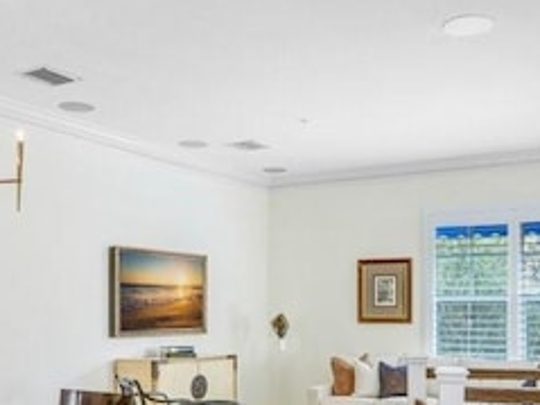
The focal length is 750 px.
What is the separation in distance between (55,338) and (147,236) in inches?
56.3

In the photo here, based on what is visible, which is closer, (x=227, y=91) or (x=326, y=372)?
(x=227, y=91)

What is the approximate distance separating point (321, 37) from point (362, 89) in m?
1.02

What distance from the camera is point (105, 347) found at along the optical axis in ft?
20.8

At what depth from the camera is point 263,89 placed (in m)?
5.33

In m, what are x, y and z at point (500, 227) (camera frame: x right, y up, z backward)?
(2.31, -0.27, -7.50)

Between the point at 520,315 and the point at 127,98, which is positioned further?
the point at 520,315

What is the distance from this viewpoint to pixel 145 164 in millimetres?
7035

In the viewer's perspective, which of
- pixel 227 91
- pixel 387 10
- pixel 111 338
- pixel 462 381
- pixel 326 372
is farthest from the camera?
pixel 326 372

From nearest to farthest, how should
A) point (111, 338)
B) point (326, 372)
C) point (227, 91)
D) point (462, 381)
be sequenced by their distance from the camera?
point (462, 381) < point (227, 91) < point (111, 338) < point (326, 372)

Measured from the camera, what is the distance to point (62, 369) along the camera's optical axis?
232 inches

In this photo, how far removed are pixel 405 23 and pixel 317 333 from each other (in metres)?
4.77

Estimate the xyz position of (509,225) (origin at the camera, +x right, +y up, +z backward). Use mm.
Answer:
(2389, -243, -7451)

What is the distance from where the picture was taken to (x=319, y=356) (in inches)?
324

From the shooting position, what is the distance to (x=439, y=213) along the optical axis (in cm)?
781

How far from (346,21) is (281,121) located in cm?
208

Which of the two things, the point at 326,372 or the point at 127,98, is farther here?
the point at 326,372

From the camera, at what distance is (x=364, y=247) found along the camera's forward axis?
8.15 m

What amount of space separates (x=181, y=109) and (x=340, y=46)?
1719mm

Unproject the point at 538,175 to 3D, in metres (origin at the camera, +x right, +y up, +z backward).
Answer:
(2.62, 0.24, -7.35)

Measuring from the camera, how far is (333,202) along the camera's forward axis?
842 cm

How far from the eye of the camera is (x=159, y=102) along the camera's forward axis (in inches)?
223

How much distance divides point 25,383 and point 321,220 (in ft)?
13.0
